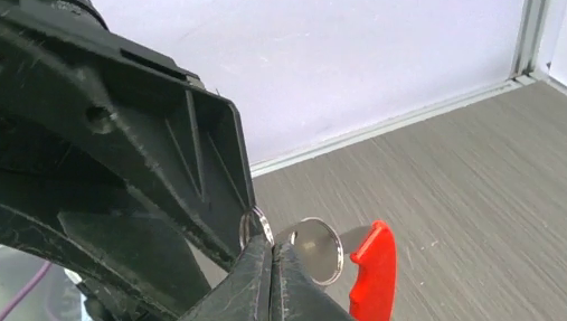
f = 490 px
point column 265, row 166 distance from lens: 80.8 cm
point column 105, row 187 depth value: 19.7 cm
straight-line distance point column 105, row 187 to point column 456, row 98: 79.1 cm
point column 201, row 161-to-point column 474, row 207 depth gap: 48.0 cm
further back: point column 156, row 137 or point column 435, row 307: point column 435, row 307
